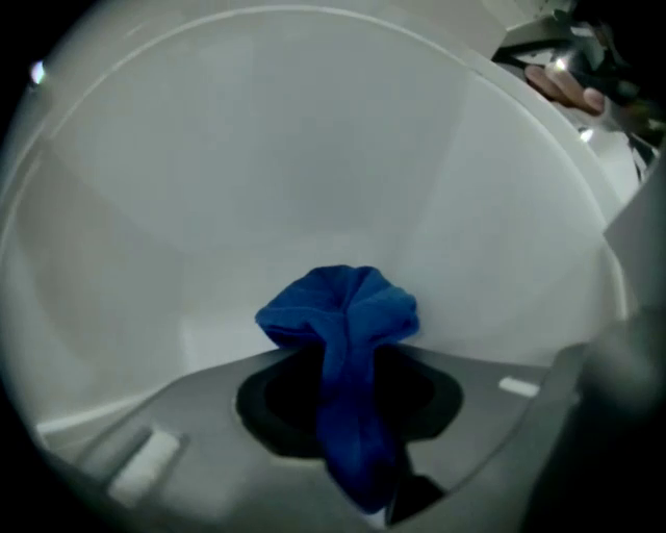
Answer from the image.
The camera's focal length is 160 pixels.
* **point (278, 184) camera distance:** 14.9 centimetres
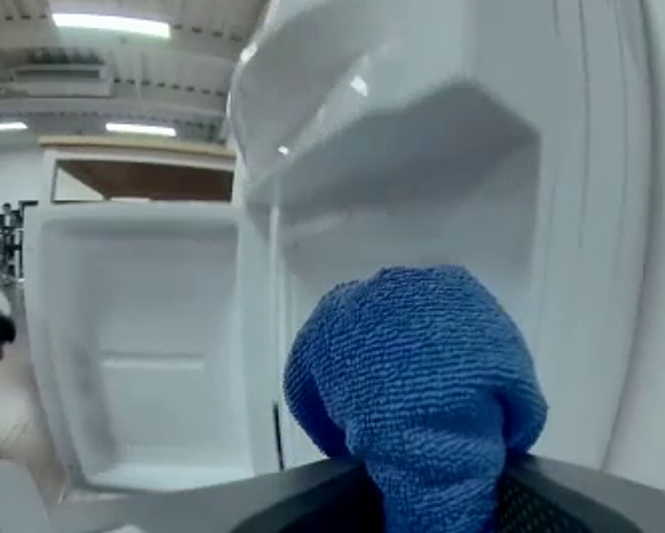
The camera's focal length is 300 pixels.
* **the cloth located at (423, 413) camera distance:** 7.0 centimetres
